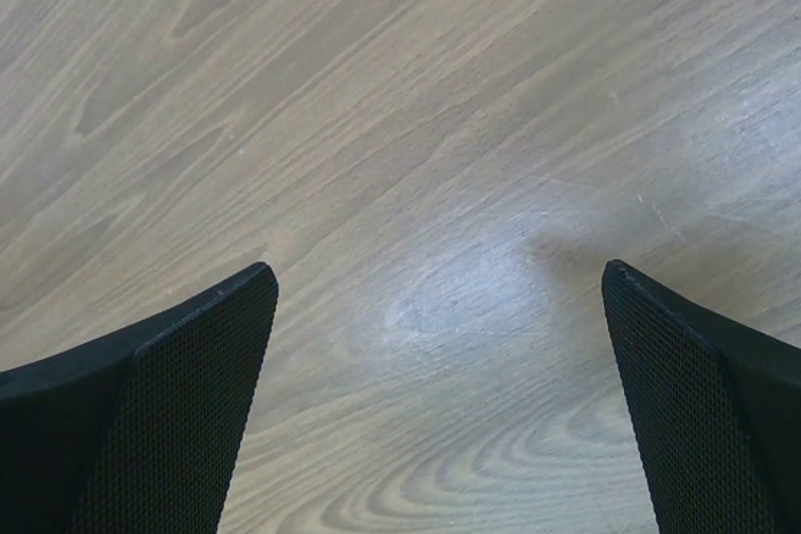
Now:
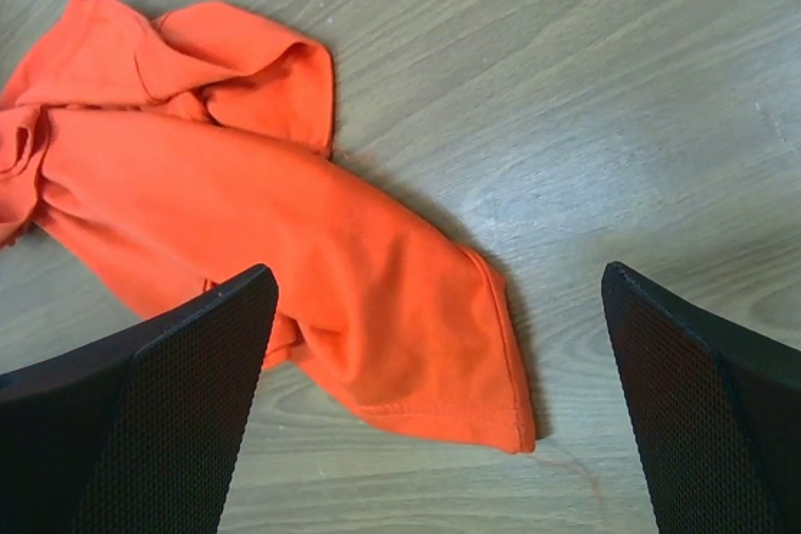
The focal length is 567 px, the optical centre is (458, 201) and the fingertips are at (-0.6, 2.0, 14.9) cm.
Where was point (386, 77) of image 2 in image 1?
[299, 201]
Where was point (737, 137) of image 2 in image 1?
[626, 228]
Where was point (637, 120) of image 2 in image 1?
[536, 220]
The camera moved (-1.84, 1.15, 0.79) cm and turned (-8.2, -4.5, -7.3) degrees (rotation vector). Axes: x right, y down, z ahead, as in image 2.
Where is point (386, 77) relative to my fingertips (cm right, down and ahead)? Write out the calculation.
Same point in image 1: (299, 201)
Lens distortion: small
Without the rotation = (299, 201) rotated by (8.2, 4.5, 7.3) degrees = (351, 103)
Shift in x = 351 - 386 = -35 px
Pixels from centre = 351 - 458 = -107 px
Depth = (focal length * move right - pixels from centre * move ahead) / shift = (567 * (-1.84) - (-107) * 0.79) / (-35) = (-1043.28 - (-84.53)) / (-35) = -958.75 / (-35) = 27.4 cm
Right of the camera = (x - centre x) * depth / focal length = (386 - 458) * 27.4 / 567 = -3.5 cm
Down from the camera = (y - centre y) * depth / focal length = (77 - 201) * 27.4 / 567 = -6.0 cm
Offset = (right, down, depth) - fingertips = (-3.5, -6.0, 27.4) - (-0.6, 2.0, 14.9) = (-2.9, -8.0, 12.5) cm
Would closing now pinch that exact spot? no
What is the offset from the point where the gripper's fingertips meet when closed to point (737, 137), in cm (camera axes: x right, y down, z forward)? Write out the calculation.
Same point in image 1: (626, 228)
Lens distortion: small
Without the rotation = (626, 228) rotated by (8.2, 4.5, 7.3) degrees = (676, 171)
Shift in x = 676 - 737 = -61 px
Pixels from centre = 676 - 458 = 218 px
Depth = (focal length * move right - pixels from centre * move ahead) / shift = (567 * (-1.84) - 218 * 0.79) / (-61) = (-1043.28 - 172.22) / (-61) = -1215.5 / (-61) = 19.9 cm
Right of the camera = (x - centre x) * depth / focal length = (737 - 458) * 19.9 / 567 = 9.8 cm
Down from the camera = (y - centre y) * depth / focal length = (137 - 201) * 19.9 / 567 = -2.2 cm
Offset = (right, down, depth) - fingertips = (9.8, -2.2, 19.9) - (-0.6, 2.0, 14.9) = (10.4, -4.2, 5.0) cm
Would closing now pinch that exact spot? no
